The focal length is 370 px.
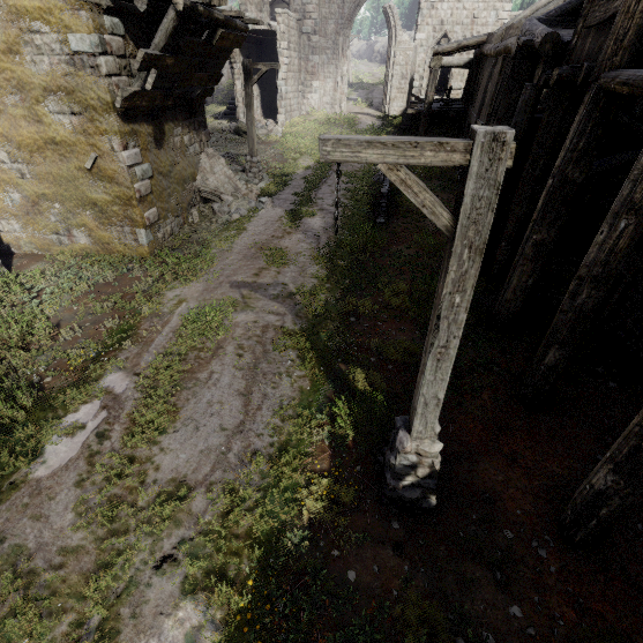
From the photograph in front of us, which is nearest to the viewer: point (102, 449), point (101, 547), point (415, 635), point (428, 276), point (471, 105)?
point (415, 635)

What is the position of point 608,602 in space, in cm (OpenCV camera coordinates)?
(337, 328, 438)

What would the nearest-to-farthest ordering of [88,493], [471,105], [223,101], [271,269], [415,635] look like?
[415,635] → [88,493] → [271,269] → [471,105] → [223,101]

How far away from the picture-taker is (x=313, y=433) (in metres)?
6.21

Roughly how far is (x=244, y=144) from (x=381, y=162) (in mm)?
22511

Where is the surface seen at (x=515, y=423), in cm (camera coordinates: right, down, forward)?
(342, 179, 654)

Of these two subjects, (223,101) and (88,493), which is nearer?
(88,493)

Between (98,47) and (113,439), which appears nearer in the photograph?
(113,439)

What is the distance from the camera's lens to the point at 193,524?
496 cm

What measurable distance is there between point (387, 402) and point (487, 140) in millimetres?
4958

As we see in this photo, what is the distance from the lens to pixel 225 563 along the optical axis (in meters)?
4.64

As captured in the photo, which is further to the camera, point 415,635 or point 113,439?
point 113,439

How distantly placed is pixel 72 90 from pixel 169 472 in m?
9.48

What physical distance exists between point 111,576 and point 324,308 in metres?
6.26

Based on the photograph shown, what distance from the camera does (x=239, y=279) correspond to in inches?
401

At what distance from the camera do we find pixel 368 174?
18024 mm

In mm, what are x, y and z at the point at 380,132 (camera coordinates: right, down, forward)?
(3785, -12185, 23510)

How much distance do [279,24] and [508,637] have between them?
96.8 feet

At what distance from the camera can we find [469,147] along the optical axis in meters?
2.94

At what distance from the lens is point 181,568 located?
447 cm

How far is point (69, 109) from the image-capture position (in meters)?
9.26

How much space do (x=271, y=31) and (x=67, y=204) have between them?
2168cm

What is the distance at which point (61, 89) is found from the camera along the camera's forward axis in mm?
9018
